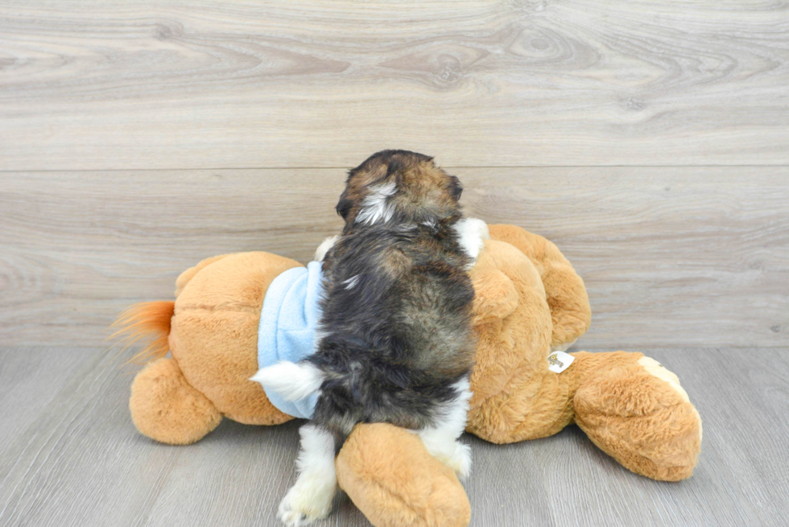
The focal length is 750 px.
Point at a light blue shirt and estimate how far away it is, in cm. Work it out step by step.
Pixel: (290, 327)
Edge pixels: (285, 413), (295, 268)
Size in the image = sqrt((295 - 285)^2 + (413 - 268)^2) = 145 px
Real size ≈ 12.0 cm
Depth = focal length * real size / size in the image = 750 * 12.0 / 145 = 62.1 cm
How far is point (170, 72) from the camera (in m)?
0.722
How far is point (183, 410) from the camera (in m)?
0.646
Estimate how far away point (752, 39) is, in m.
0.714
